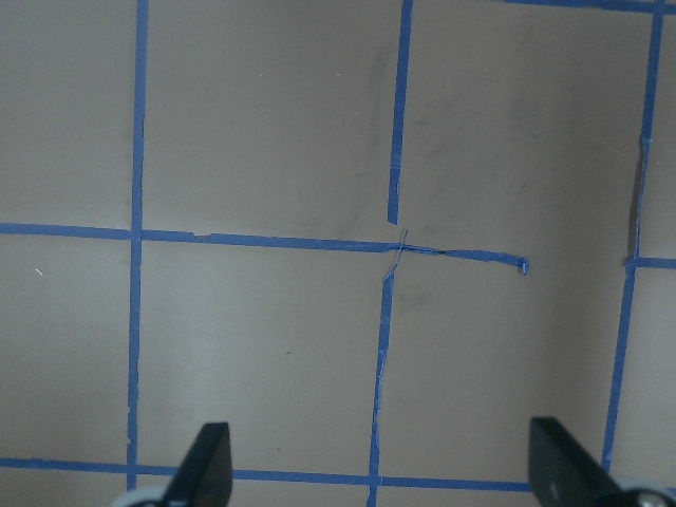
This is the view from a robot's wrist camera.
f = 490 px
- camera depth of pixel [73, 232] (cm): 47.2
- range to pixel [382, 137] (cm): 46.6
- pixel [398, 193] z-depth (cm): 47.2
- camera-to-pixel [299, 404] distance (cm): 49.3
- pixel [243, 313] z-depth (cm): 48.2
